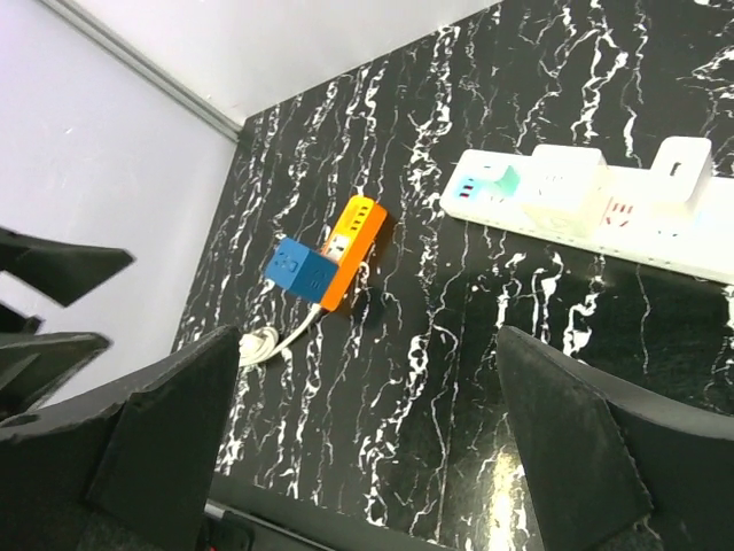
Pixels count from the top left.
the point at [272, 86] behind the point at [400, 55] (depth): 6 in.
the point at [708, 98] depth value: 17 in.
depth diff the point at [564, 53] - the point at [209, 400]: 16 in.
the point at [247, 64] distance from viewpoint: 34 in.
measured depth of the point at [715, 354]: 14 in.
